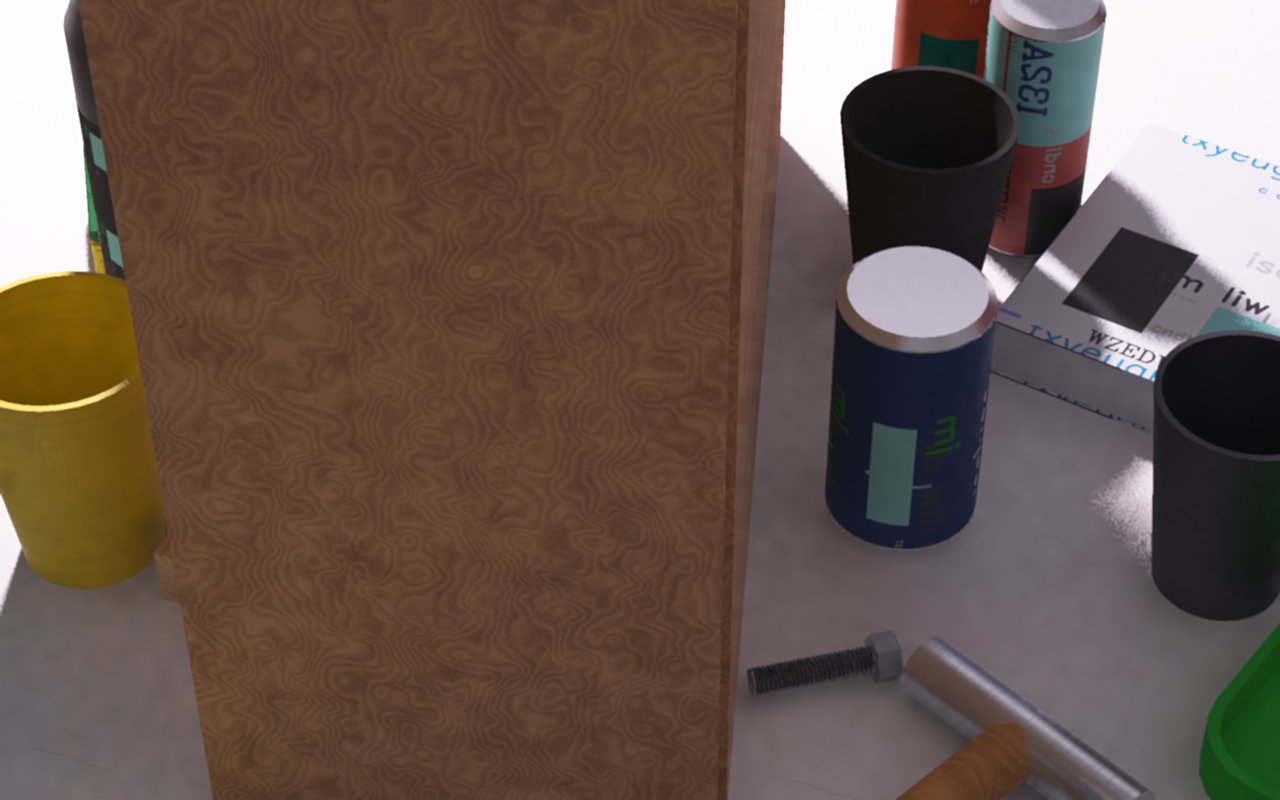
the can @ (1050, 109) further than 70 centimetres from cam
yep
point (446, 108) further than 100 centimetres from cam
nope
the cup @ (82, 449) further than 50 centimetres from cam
yep
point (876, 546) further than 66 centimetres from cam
yep
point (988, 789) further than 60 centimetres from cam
yep
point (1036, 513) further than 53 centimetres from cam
yep
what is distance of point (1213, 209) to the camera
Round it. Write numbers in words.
one hundred thirty centimetres
